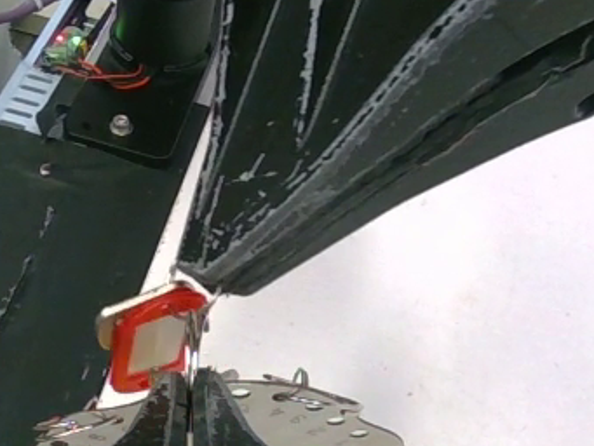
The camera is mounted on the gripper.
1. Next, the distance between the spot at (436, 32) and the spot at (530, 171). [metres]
~0.431m
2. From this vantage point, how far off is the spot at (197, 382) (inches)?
~5.3in
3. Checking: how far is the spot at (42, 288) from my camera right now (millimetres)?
~379mm
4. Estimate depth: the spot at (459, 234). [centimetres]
~47.4cm
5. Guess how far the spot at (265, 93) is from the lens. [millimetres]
~146mm
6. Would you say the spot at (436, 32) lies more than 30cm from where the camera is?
no
